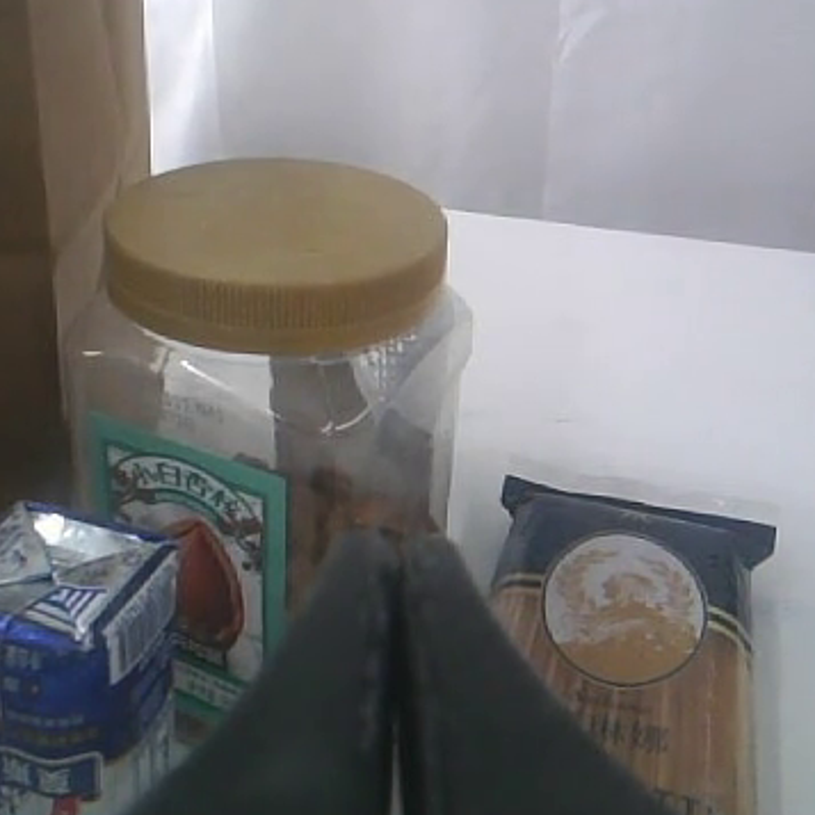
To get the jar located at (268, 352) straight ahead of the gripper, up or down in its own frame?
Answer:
Down.
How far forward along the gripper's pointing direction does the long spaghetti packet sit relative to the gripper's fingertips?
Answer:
218 millimeters.
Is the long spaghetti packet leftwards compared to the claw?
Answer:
No.
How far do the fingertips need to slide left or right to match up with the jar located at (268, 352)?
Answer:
27 millimeters left.
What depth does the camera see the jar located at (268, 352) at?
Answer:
275 millimeters.
